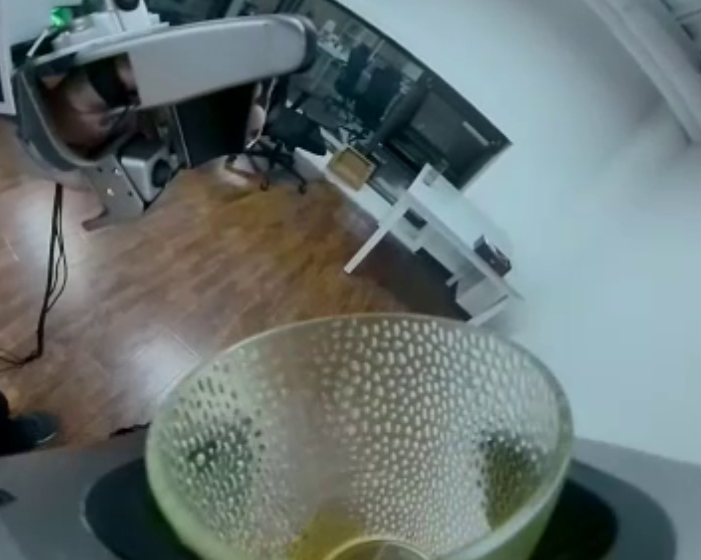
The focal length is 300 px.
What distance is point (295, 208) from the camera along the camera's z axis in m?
2.194

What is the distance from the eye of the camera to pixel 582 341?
4.249 ft

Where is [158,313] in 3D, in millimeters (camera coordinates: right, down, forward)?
(-825, 148, 1175)

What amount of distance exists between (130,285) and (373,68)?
254.4cm

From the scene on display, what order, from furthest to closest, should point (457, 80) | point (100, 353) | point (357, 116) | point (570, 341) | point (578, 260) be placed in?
1. point (357, 116)
2. point (457, 80)
3. point (578, 260)
4. point (570, 341)
5. point (100, 353)

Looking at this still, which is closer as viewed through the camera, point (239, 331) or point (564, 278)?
point (239, 331)

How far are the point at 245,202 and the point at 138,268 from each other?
886 mm

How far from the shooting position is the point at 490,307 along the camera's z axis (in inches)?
71.82

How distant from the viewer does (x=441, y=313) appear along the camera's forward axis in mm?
2397

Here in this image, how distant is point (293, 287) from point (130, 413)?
1.028 meters

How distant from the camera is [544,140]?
194.4 cm

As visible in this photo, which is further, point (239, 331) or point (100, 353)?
point (239, 331)

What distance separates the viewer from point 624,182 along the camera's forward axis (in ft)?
5.329

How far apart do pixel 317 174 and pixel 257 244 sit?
1.254m

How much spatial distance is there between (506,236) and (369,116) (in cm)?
166.9

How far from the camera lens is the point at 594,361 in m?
1.151

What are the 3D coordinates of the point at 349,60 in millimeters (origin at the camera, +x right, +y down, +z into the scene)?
(-25, -1998, 2379)

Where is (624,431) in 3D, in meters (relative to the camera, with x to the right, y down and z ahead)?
(1.016, 0.577, 0.812)

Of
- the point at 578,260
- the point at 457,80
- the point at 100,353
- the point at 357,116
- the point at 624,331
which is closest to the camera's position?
the point at 100,353

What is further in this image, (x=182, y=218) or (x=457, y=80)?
(x=457, y=80)

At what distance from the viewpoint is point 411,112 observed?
8.243ft

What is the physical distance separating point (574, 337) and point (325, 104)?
281.7 cm

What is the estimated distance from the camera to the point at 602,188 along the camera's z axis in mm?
1821
